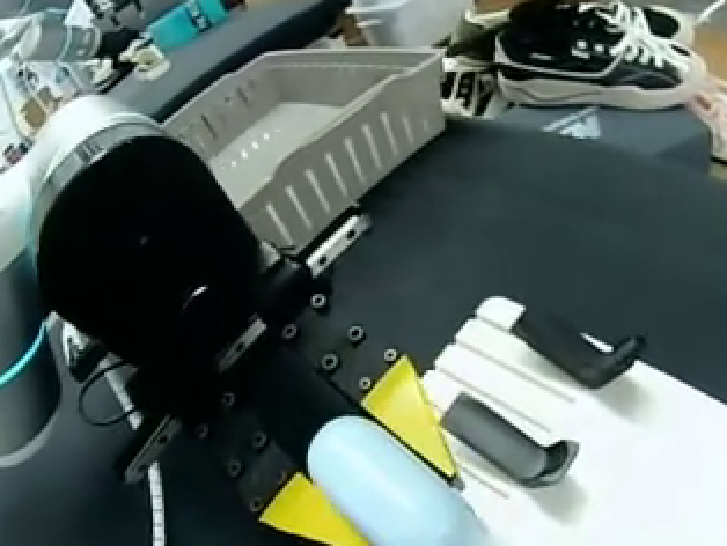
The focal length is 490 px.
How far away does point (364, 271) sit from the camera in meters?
0.358

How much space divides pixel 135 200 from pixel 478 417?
0.553 ft

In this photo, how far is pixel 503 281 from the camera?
11.88 inches

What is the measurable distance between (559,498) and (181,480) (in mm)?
250

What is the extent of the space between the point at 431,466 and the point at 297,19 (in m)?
1.335

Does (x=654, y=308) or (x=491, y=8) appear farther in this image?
(x=491, y=8)

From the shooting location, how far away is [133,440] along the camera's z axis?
166 millimetres

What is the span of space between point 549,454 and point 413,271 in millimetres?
177

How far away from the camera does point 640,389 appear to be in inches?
8.26

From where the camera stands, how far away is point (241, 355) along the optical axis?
0.170m

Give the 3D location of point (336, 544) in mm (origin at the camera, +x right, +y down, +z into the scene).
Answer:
(-10, 70, 115)

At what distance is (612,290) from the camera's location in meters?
0.265

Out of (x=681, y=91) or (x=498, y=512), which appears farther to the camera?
(x=681, y=91)

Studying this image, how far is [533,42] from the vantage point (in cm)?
61.0

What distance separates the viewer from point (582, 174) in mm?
346

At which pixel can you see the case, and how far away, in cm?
(401,500), 10.3 cm

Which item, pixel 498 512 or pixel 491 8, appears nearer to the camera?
pixel 498 512

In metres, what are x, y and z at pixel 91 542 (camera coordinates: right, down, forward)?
(-0.235, 0.190, 0.308)
